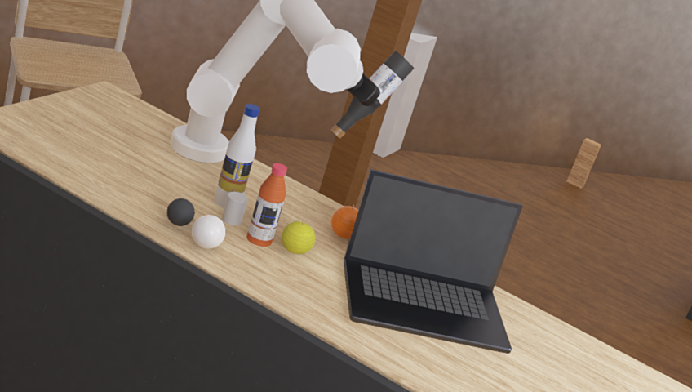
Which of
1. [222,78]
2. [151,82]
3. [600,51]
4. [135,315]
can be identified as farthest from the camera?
[600,51]

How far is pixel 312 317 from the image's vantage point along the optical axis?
2.033 meters

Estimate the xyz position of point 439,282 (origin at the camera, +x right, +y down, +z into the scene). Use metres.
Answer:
(0.197, 0.182, 2.270)

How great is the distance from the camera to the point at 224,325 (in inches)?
68.54

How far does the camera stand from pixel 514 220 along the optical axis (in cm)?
224.8

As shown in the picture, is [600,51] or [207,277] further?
[600,51]

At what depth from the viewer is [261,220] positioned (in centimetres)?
219.0

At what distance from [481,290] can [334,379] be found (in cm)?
70.4

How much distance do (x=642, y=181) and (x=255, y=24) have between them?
4077 mm

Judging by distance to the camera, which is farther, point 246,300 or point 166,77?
point 166,77

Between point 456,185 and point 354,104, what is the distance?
2.817 meters

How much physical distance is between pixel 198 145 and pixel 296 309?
23.59 inches

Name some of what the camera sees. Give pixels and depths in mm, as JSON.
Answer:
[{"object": "bottle", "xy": [268, 207], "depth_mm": 2177}, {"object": "ball", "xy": [180, 211], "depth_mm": 2161}]

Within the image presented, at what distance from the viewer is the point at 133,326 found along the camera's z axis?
1842mm

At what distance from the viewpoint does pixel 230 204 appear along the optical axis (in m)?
2.243

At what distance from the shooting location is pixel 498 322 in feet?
7.176

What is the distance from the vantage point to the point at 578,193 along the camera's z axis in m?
5.562

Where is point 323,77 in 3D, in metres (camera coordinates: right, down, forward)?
(-0.046, -0.242, 2.197)
